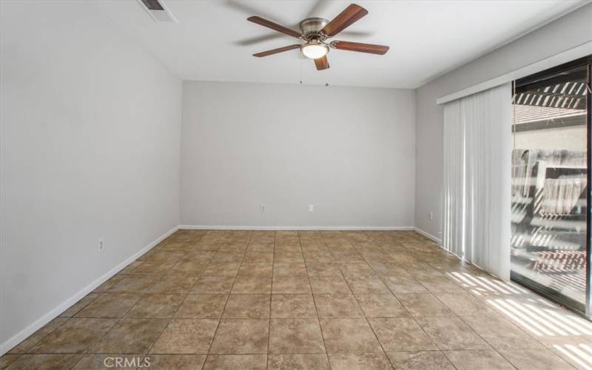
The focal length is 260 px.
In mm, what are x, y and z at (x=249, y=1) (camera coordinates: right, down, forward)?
(-409, -1594, 2303)

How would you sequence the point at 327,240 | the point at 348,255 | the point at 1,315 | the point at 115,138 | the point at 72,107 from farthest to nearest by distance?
the point at 327,240, the point at 348,255, the point at 115,138, the point at 72,107, the point at 1,315

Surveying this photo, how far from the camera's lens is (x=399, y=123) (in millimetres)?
4840

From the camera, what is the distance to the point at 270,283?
2.69m

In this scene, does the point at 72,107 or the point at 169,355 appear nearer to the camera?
the point at 169,355

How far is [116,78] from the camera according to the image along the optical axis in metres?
2.78

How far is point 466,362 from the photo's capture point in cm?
166

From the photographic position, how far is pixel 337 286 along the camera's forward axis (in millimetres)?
2668

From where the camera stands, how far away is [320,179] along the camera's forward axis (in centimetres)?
482

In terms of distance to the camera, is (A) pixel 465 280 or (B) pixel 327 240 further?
(B) pixel 327 240

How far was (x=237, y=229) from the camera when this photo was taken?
15.6ft

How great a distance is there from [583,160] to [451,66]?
203 centimetres

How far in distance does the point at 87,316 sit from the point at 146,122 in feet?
7.59

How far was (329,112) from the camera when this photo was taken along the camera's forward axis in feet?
15.7

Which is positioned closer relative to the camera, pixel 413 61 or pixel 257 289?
pixel 257 289

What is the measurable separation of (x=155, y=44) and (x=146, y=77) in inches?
17.8

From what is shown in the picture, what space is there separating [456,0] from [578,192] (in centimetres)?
194

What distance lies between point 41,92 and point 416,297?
3.46 m

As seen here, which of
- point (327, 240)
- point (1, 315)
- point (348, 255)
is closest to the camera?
point (1, 315)

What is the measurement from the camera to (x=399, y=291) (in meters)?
2.56

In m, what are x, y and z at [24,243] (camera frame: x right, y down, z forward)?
(-1.83, 0.39, 1.78)

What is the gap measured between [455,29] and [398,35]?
0.54 m

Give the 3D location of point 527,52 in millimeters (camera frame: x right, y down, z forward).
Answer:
(2299, -1309, 2621)
